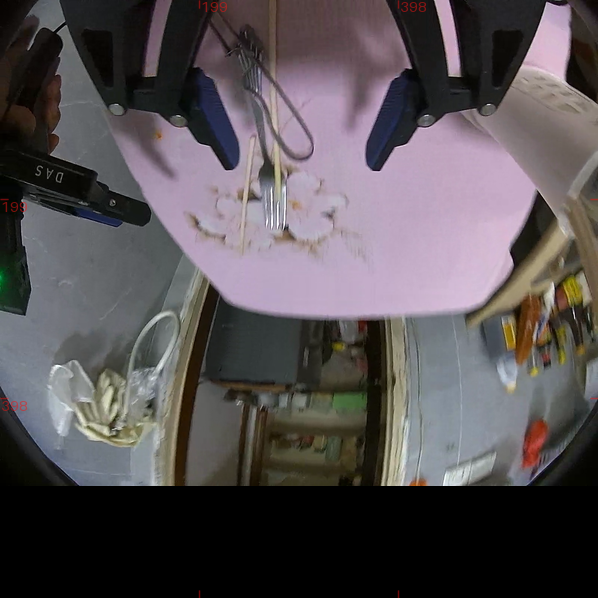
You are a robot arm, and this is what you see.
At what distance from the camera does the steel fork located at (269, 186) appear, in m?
0.218 m
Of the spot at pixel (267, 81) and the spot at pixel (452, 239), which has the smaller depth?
the spot at pixel (267, 81)
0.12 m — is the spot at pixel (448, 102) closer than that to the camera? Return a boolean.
true
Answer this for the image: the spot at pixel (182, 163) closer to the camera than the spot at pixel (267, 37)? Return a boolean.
false
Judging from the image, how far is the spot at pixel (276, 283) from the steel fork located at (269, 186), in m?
0.185 m
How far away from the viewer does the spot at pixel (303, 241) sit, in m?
0.281 m
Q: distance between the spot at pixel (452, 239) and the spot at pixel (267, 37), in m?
0.287 m
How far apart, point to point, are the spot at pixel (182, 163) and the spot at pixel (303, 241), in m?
0.165 m
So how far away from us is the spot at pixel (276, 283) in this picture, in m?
0.352 m
